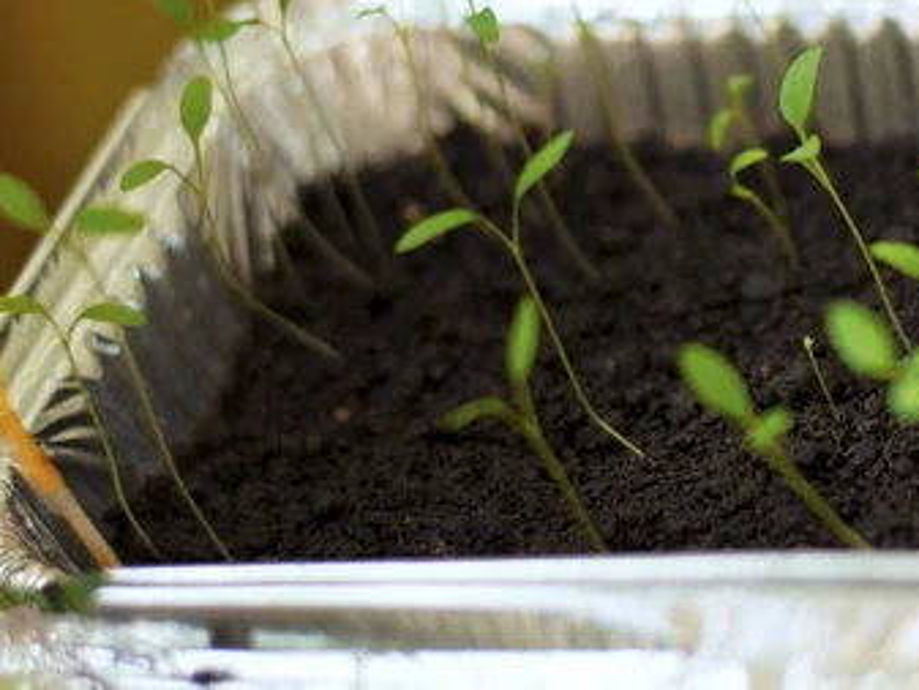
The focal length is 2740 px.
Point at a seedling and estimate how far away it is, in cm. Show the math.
Position in the image: (519, 260)
Edges: (470, 208), (634, 454)
Size in pixels = sqrt((634 - 470)^2 + (454 - 208)^2) = 296 px
Physical size: about 3.4 cm
Depth = focal length * physical size / size in pixels = 2740 * 3.4 / 296 = 31.5 cm
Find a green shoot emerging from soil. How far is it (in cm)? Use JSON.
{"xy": [606, 77], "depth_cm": 38.0}
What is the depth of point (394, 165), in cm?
38.8
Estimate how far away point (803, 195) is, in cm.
37.0
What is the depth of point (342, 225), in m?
0.375
